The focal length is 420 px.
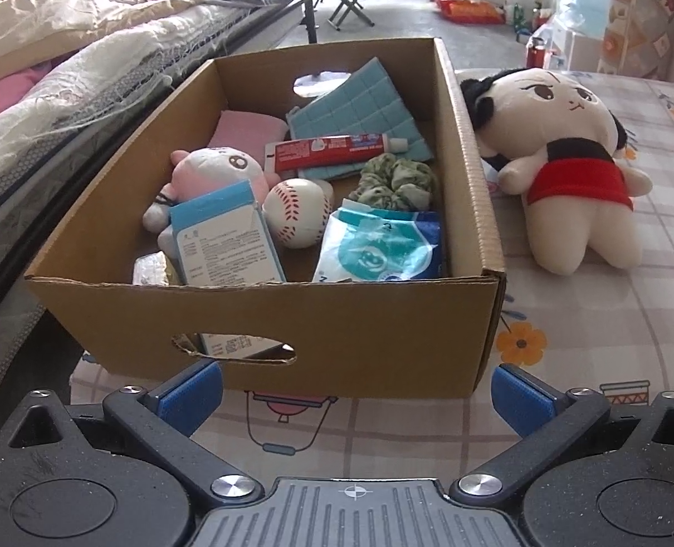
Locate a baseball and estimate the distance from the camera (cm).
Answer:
[299, 204], 31.2 cm

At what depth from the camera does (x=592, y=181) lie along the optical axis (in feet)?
0.872

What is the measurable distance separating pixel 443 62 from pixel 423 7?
2.579 m

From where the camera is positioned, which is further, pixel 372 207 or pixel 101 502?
pixel 372 207

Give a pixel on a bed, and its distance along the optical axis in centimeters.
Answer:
(50, 68), 52.0 centimeters

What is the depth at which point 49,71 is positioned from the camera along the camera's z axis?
0.519 m

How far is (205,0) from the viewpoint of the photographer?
0.721 m

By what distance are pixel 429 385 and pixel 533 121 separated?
0.223 metres

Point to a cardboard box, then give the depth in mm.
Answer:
[356,324], 194 mm

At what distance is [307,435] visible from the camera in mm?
246

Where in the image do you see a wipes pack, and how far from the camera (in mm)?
(384, 249), 274 mm

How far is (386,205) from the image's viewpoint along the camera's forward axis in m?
0.343

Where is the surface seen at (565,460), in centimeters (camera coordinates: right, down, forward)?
(4.4, 3.7, 6.6)

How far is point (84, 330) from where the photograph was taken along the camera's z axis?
0.244 metres

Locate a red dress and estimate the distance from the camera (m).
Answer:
[568,168], 0.272 m

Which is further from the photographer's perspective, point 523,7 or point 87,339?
point 523,7

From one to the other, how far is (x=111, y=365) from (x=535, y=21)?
2.540m

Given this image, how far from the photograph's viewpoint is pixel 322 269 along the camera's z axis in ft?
0.851

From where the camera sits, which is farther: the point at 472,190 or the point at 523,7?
the point at 523,7

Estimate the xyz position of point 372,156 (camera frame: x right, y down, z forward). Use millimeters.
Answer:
(35, -118, 407)

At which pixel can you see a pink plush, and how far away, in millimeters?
(223, 168), 329 millimeters

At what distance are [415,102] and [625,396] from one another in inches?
14.74

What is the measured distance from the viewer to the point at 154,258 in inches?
10.31
